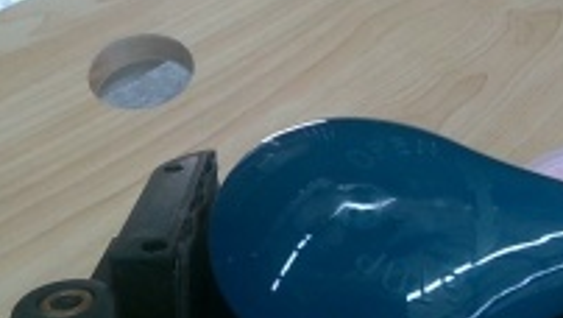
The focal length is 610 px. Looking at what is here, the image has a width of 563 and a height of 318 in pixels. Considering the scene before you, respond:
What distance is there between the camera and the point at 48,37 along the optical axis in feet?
1.002

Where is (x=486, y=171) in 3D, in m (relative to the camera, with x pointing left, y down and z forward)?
(-0.027, 0.002, 0.081)

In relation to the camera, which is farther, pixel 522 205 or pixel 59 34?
pixel 59 34

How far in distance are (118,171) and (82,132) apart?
2.9 cm

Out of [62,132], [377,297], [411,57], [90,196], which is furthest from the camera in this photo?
[411,57]

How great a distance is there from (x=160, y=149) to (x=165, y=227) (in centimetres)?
18.4

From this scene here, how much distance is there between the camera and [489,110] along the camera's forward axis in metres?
0.277

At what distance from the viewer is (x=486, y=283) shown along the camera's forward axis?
72 millimetres

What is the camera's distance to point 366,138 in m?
0.085

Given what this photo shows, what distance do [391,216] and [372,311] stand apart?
1.2 cm

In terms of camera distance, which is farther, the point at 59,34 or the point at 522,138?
the point at 59,34

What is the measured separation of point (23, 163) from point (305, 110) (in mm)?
125

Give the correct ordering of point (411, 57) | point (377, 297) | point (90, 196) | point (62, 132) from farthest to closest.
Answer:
point (411, 57) → point (62, 132) → point (90, 196) → point (377, 297)

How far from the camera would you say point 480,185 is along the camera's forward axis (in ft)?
0.259

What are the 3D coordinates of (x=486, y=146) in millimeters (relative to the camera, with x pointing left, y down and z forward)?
(-89, -5, 264)

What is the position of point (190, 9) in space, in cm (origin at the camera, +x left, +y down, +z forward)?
(4.7, -7.7, 31.8)

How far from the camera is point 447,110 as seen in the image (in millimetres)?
276

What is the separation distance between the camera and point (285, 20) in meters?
0.313

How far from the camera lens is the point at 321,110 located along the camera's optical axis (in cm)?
27.6

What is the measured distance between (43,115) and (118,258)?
0.219 meters

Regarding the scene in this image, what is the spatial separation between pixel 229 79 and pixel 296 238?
0.218 metres

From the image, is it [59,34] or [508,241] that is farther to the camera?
[59,34]

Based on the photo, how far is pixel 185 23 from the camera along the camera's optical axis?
1.021ft
